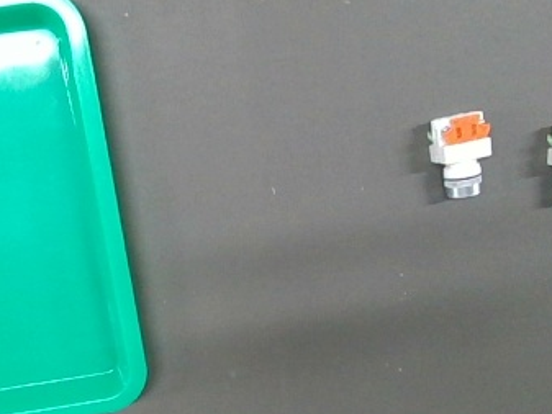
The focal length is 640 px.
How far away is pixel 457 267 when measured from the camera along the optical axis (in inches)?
22.31

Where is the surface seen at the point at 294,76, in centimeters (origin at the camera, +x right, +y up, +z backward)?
(1.2, 10.1, -51.7)

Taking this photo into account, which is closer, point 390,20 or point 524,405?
point 390,20

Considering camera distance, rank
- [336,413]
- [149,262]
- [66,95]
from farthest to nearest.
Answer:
[336,413], [149,262], [66,95]

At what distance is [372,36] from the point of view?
1.719 ft

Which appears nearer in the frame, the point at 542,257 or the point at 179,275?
the point at 179,275

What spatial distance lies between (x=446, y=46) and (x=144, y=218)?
273 mm

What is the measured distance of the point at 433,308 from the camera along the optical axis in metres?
0.57

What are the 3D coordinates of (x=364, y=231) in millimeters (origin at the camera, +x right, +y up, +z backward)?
(72, -22, -546)

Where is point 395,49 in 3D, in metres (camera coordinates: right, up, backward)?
(0.091, 0.121, -0.529)

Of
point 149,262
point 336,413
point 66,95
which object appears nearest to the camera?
point 66,95

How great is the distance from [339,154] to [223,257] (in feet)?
0.41

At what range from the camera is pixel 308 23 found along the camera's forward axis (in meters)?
0.51

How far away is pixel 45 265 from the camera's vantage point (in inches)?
19.62

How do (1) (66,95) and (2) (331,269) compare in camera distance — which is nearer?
(1) (66,95)

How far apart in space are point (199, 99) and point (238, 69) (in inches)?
1.48

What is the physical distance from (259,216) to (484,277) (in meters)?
0.20

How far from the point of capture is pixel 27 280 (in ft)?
1.63

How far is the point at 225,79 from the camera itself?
1.663 feet

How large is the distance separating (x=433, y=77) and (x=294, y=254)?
177 millimetres

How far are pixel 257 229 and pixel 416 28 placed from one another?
198 millimetres

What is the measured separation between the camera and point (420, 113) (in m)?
0.54

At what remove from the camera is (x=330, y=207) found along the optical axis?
0.54m
